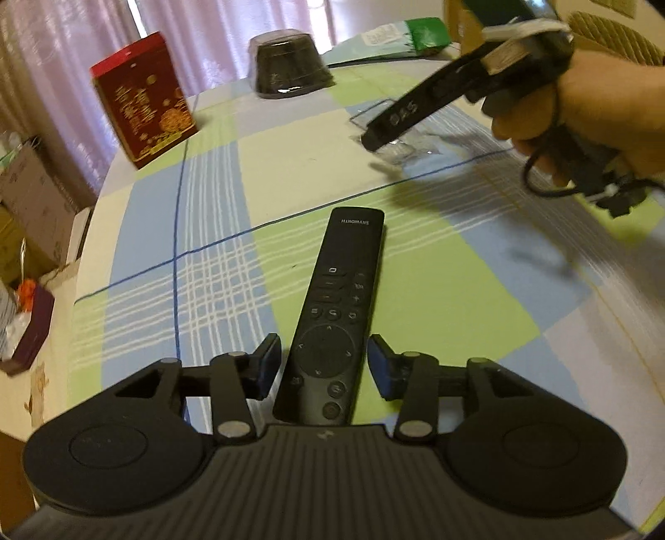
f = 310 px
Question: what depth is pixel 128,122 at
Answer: 30.7 centimetres, roughly.

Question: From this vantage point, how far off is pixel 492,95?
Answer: The camera is 14.2 centimetres from pixel 492,95.

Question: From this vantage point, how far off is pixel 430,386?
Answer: Estimated at 7.8 centimetres.

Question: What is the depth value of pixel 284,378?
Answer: Depth: 14.1 centimetres.

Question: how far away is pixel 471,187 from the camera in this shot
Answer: I'd say 24.7 centimetres.

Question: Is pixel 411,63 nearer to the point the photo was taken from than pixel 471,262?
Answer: no

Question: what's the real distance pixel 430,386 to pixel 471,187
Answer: Roughly 22.1 centimetres.

